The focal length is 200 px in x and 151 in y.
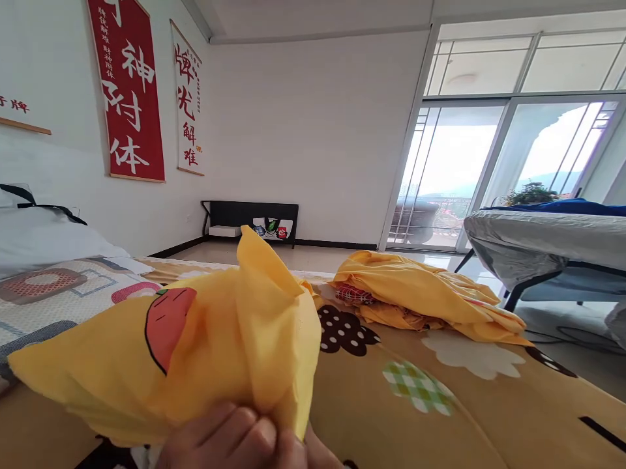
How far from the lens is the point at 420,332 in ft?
2.010

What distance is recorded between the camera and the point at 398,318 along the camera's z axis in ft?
2.008

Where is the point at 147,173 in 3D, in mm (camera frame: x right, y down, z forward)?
(-1287, -638, 1343)

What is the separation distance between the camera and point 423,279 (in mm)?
576

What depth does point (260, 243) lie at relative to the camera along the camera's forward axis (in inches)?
8.79

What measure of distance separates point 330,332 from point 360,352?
0.087 meters

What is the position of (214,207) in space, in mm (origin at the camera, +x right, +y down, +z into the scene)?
(-1269, -461, 2393)

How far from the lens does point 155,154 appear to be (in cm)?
137.8

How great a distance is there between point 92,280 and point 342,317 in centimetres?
70.8

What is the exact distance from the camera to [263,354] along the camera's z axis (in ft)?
0.532

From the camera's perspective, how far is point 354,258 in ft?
2.726

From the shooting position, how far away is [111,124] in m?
1.003

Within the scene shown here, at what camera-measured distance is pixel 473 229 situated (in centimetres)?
154.1

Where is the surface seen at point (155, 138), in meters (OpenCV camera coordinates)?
(-1.211, -0.994, 1.343)

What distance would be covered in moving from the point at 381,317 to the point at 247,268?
0.548m

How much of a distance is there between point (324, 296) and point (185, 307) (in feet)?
2.092
